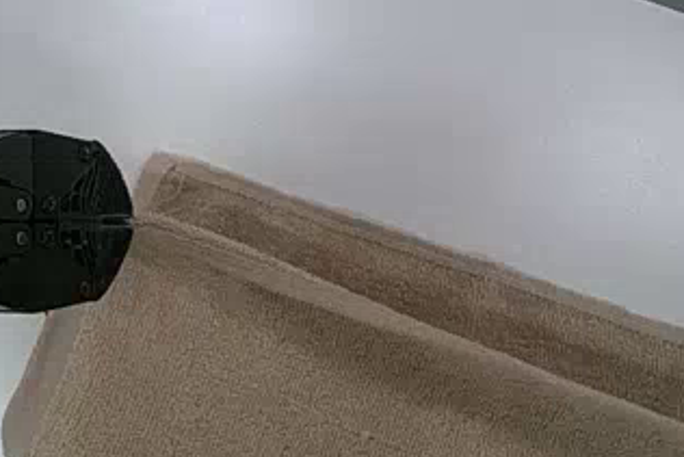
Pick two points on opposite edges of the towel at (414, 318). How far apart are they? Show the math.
Real span ≈ 32.7 cm
Endpoints: (48, 318), (648, 318)
Apparent span = 648 − 48 = 600 px
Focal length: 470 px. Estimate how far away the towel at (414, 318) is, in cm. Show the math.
Depth = focal length × real span ÷ apparent span = 470 × 32.7 ÷ 600 = 25.6 cm
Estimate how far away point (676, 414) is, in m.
0.239
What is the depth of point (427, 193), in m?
0.272
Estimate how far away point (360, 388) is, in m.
0.240
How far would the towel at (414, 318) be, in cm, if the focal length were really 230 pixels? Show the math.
Depth = focal length × real span ÷ apparent span = 230 × 32.7 ÷ 600 = 12.5 cm
